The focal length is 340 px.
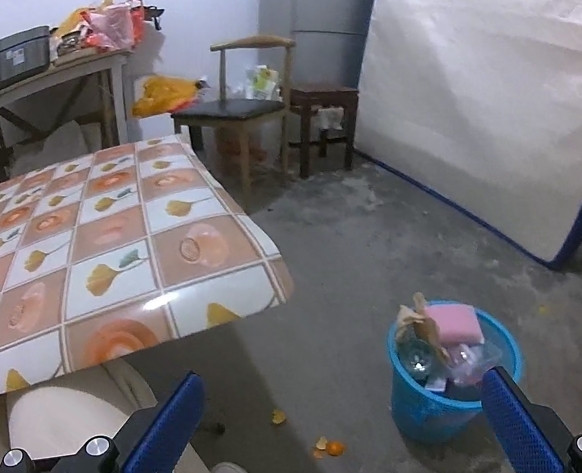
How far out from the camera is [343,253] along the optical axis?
1.126 m

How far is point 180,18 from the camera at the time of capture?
6.261ft

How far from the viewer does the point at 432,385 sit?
0.492m

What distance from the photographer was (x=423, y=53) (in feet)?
4.545

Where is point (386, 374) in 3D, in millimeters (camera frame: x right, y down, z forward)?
(213, 311, 716)

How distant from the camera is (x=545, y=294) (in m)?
0.927

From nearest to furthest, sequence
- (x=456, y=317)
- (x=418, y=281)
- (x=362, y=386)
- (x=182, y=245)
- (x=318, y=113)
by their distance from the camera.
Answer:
1. (x=182, y=245)
2. (x=456, y=317)
3. (x=362, y=386)
4. (x=418, y=281)
5. (x=318, y=113)

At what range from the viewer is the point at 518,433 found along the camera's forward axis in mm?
64

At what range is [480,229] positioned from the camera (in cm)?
129.0

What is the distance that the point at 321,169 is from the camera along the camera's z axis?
70.21 inches

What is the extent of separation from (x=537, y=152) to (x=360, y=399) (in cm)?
107.0

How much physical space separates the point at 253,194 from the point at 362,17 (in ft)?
4.306

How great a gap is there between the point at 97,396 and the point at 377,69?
1.903 meters

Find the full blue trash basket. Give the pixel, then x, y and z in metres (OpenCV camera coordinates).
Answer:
(439, 404), at (0.218, 0.250, 0.436)

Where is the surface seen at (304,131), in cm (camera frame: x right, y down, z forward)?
(4.8, -48.5, 154.6)

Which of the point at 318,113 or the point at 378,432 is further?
the point at 318,113

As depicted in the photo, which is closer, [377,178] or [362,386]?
[362,386]

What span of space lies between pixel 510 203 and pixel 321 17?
4.797 feet
